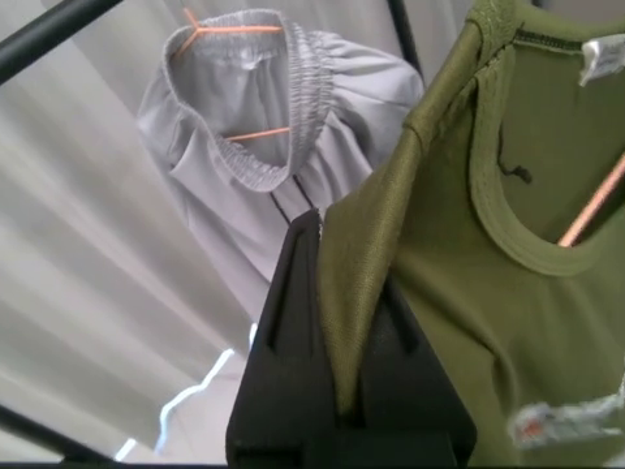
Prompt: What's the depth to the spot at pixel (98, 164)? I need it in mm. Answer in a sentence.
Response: Relative to the camera, the spot at pixel (98, 164) sits at a depth of 1003 mm.

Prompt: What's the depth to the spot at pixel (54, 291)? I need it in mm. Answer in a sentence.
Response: Relative to the camera, the spot at pixel (54, 291) sits at a depth of 1047 mm.

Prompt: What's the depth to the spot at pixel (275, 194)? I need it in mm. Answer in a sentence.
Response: Relative to the camera, the spot at pixel (275, 194) sits at a depth of 506 mm.

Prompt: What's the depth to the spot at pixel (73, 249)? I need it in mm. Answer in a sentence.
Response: Relative to the camera, the spot at pixel (73, 249) sits at a depth of 1042 mm.

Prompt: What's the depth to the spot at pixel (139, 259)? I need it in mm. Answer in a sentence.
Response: Relative to the camera, the spot at pixel (139, 259) sits at a depth of 1153 mm.

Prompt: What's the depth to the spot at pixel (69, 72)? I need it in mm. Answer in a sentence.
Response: Relative to the camera, the spot at pixel (69, 72) sits at a depth of 881 mm.

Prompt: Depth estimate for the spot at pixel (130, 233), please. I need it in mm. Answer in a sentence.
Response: The range from the camera to the spot at pixel (130, 233) is 1111 mm.

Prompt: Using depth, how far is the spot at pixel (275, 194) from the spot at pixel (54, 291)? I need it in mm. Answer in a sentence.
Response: Between the spot at pixel (275, 194) and the spot at pixel (54, 291), the distance is 845 mm.

